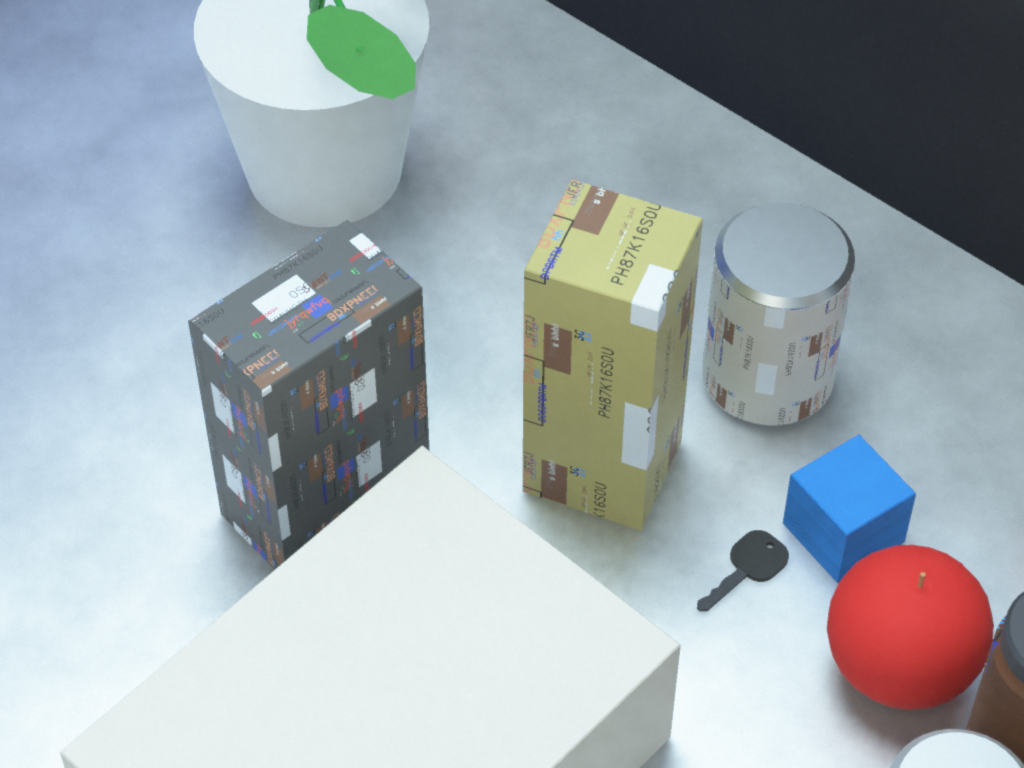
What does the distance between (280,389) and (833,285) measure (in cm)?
30.2

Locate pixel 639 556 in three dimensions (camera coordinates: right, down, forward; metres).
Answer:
(0.068, 0.092, 1.267)

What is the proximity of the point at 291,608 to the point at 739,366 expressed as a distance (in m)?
0.29

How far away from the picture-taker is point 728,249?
1.25 meters

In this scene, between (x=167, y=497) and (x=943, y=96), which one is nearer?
(x=167, y=497)

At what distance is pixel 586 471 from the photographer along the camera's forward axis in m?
1.25

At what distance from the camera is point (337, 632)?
1.13m

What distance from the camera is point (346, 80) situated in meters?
1.20

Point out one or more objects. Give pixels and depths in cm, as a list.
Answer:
- key (749, 564): 126.0 cm
- box (607, 351): 116.8 cm

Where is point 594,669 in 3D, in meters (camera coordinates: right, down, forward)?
(0.039, 0.134, 1.121)

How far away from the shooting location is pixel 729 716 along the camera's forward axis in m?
1.21

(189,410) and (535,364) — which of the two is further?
(189,410)

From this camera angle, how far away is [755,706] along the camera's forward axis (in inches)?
47.71

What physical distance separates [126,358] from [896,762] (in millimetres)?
519

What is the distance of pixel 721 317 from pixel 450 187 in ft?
0.76

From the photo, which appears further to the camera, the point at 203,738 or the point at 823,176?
the point at 823,176

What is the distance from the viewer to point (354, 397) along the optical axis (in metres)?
1.19

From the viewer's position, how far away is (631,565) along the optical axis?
1.26 meters
